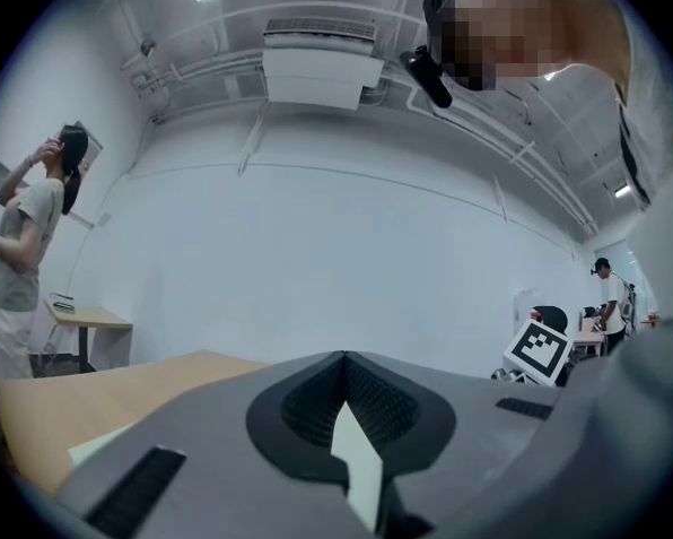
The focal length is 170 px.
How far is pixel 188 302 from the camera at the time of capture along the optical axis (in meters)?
0.934

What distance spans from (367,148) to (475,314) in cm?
175.5

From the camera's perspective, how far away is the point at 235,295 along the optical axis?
98.1 cm

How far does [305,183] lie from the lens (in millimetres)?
1216

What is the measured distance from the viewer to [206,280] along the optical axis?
3.220 ft

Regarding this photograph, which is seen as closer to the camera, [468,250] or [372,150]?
[468,250]

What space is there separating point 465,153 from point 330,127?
5.657 feet

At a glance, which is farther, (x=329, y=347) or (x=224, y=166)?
(x=224, y=166)

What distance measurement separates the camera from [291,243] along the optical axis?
1.093 m

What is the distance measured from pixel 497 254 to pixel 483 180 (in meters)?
1.001

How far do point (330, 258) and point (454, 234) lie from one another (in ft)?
3.497

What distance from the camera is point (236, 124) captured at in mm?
1353

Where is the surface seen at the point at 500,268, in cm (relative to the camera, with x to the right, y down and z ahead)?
(154.3, -0.7, 121.6)

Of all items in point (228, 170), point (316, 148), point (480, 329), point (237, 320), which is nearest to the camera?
point (237, 320)

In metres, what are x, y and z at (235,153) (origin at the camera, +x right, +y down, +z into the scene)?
(-0.928, -1.051, 1.251)

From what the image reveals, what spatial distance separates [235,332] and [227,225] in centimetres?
72.8

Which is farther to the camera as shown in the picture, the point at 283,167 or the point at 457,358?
the point at 283,167

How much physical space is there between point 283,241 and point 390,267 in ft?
2.386

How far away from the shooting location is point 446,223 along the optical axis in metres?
1.257

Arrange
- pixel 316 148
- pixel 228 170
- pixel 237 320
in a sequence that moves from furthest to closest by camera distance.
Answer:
pixel 316 148, pixel 228 170, pixel 237 320

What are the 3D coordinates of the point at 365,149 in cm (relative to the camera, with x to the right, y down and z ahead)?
(26.4, -114.0, 140.7)

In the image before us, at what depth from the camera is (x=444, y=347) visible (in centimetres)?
101.1

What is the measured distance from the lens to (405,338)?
1.009 m
